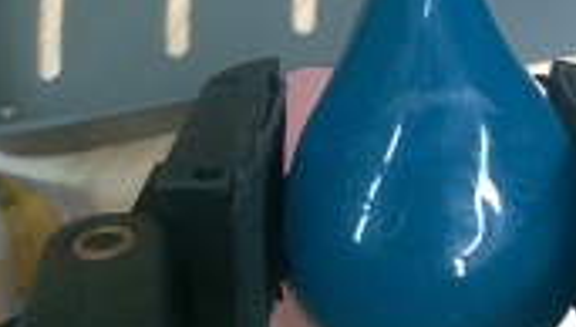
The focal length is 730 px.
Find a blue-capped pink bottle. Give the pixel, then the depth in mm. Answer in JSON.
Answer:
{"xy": [426, 150], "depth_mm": 87}

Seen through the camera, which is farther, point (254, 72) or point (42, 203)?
point (42, 203)

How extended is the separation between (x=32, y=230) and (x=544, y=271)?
123 millimetres

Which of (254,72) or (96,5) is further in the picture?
(96,5)

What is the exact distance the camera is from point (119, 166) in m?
0.228

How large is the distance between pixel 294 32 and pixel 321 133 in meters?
0.142

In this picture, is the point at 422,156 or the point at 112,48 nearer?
the point at 422,156

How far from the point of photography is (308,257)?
9.2 cm

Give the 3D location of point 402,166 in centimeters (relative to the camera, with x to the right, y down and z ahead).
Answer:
(1.4, 0.0, 8.7)

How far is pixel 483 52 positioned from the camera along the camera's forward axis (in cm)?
9.1

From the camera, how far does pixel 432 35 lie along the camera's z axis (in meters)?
0.090

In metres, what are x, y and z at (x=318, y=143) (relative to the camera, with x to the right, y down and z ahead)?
(0.004, -0.003, 0.093)

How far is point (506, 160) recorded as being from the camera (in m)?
0.086

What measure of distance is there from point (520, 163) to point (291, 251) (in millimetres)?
31

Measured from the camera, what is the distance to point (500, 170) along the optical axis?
0.086 m

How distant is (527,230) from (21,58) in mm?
191

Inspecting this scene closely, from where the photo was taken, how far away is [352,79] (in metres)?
0.094

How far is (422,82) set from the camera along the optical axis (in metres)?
0.089
